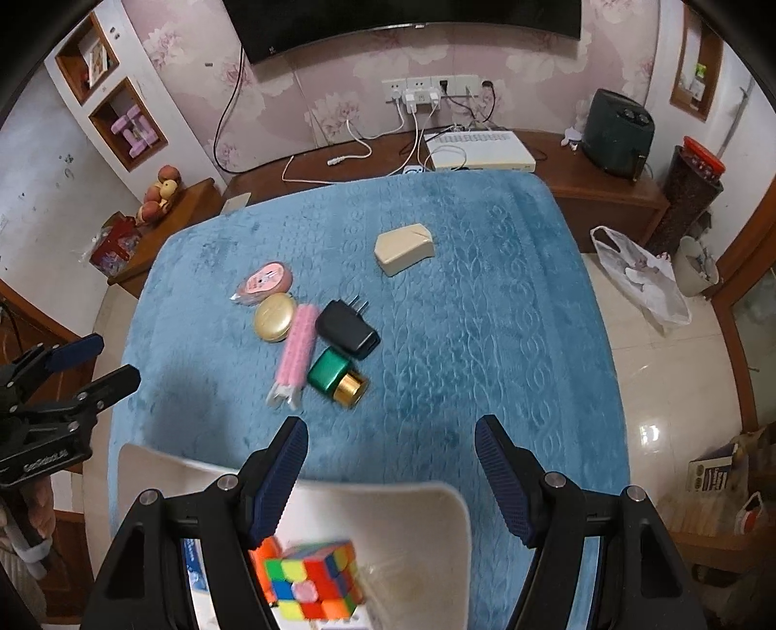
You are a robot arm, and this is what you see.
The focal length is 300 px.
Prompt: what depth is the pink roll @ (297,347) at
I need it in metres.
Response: 0.266 metres

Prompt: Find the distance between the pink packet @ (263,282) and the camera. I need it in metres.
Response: 0.309 metres

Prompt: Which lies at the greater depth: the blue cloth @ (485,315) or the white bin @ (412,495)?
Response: The blue cloth

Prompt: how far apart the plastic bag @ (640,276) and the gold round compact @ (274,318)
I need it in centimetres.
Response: 127.9 centimetres

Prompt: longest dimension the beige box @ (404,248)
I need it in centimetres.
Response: 6.1 centimetres

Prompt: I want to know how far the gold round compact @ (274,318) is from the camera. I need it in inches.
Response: 11.4 inches

